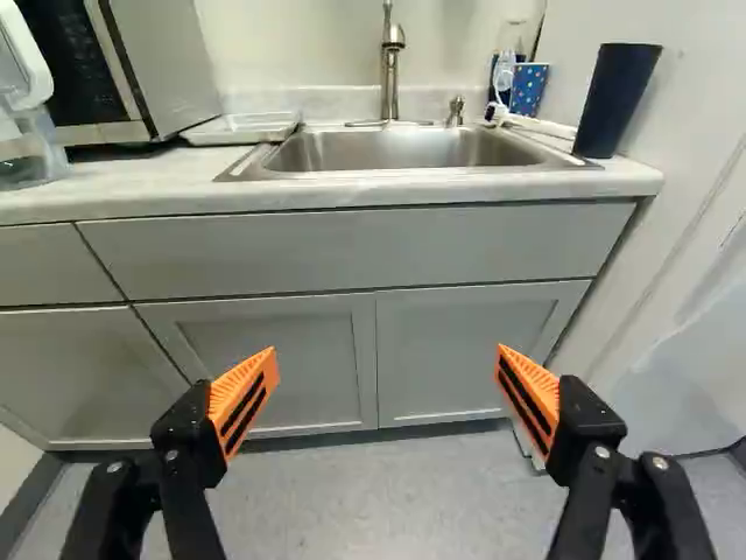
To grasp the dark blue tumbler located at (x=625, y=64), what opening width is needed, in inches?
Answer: 3.1
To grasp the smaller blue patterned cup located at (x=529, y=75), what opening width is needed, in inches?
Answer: 3.4
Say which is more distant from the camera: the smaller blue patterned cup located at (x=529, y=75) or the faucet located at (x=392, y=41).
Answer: smaller blue patterned cup
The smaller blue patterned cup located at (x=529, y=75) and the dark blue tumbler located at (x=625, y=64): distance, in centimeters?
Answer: 35.8
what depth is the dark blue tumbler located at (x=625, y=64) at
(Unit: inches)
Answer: 16.2
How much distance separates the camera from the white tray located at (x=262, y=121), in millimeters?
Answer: 836
